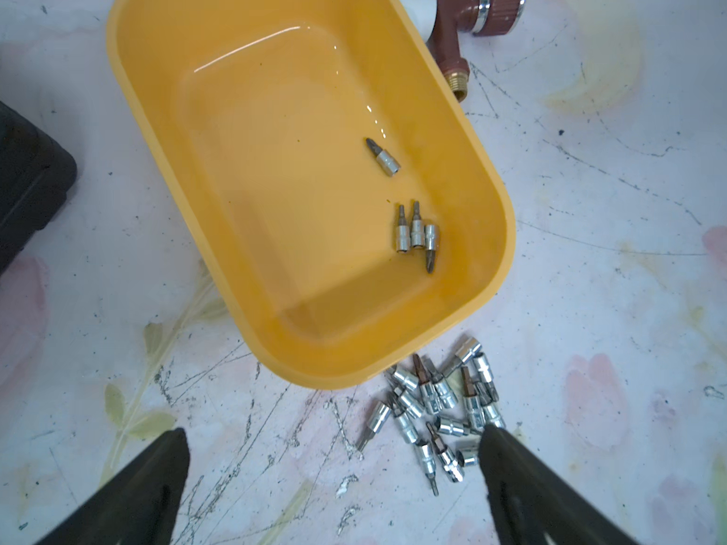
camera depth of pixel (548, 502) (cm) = 7.2
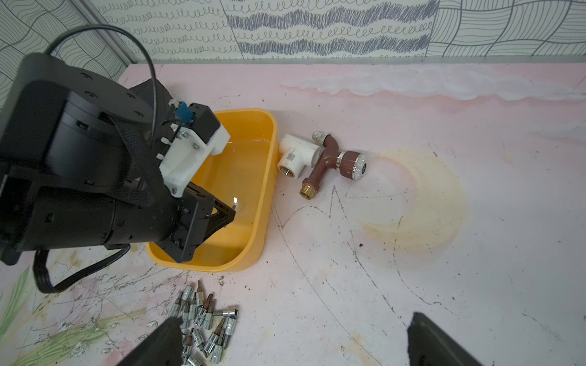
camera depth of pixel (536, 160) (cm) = 32.2
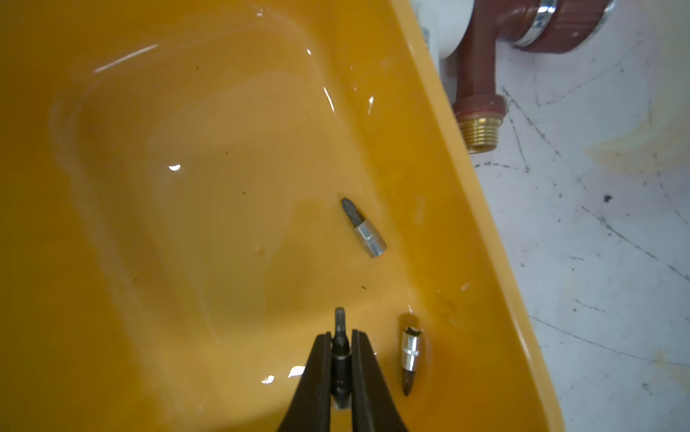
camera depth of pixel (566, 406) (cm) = 14.9
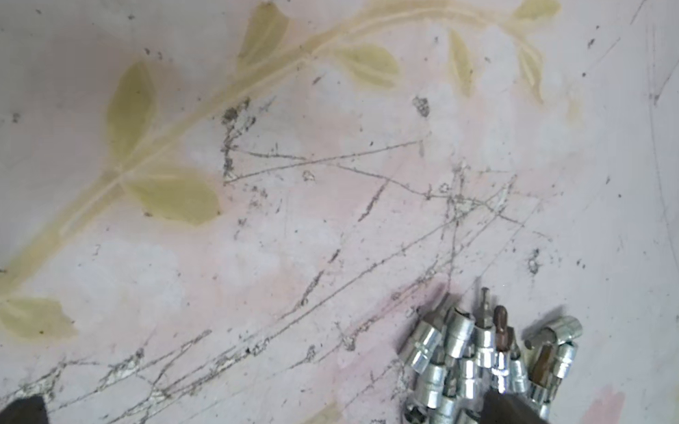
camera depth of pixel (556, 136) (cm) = 23.0
